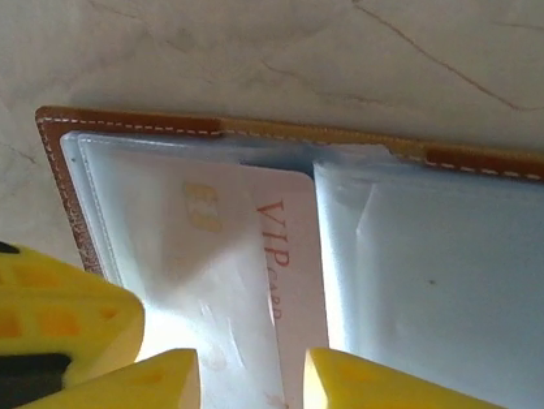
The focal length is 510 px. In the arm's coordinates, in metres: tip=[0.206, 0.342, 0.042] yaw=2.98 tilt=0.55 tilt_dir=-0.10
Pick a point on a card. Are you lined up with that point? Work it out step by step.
Card: at (223, 258)
Spot straight below the gripper: (313, 290)
Error right in the picture ~ -0.024 m
Error up in the picture ~ -0.001 m
Picture right, in the arm's axes = (cos(yaw), sin(yaw)) = (cos(2.98), sin(2.98)) = (-0.987, 0.161)
Picture up, in the arm's axes = (-sin(yaw), cos(yaw)) = (-0.161, -0.987)
Move = error right * picture right + error up * picture up = -0.024 * (-0.987, 0.161) + (-0.001) * (-0.161, -0.987) = (0.024, -0.003) m
Goal = tip + move = (0.206, 0.342) + (0.024, -0.003) = (0.230, 0.339) m
Length of the move = sqrt(0.024**2 + (-0.003)**2) = 0.024 m
Lined up (within 0.02 m)? 0.024 >= 0.02, so no
